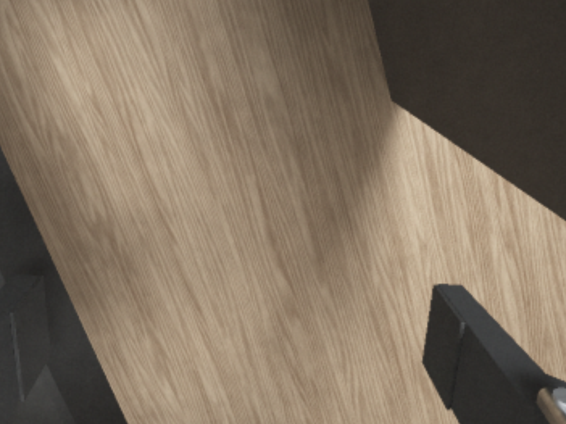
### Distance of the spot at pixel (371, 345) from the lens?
The depth is 104.1 centimetres.

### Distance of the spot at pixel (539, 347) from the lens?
The depth is 104.7 centimetres.

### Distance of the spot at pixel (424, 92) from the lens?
The depth is 64.8 centimetres.

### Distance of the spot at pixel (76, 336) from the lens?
The depth is 16.6 centimetres.

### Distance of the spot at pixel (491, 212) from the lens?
The depth is 95.5 centimetres.

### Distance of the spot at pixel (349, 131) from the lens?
The depth is 90.2 centimetres.

